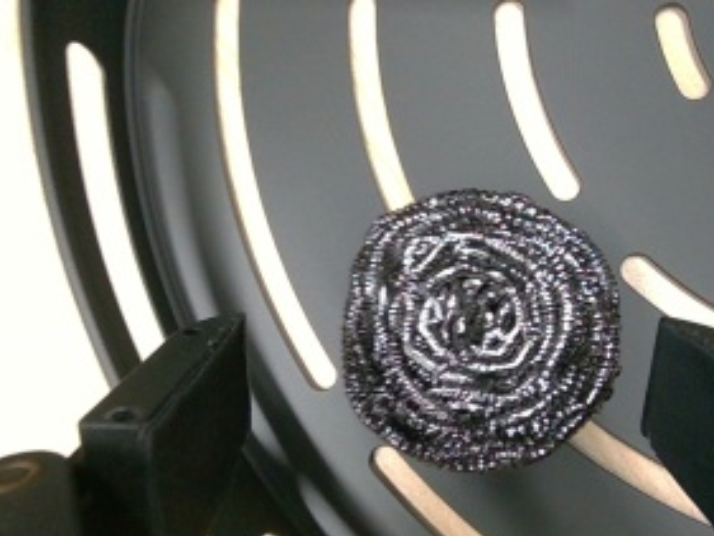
Q: depth of the round steel-wool scourer
In inches, please. Number only.
A: 4.2
Q: How wide is the round steel-wool scourer, for grasping purposes, in inches? Number only.
A: 2.2
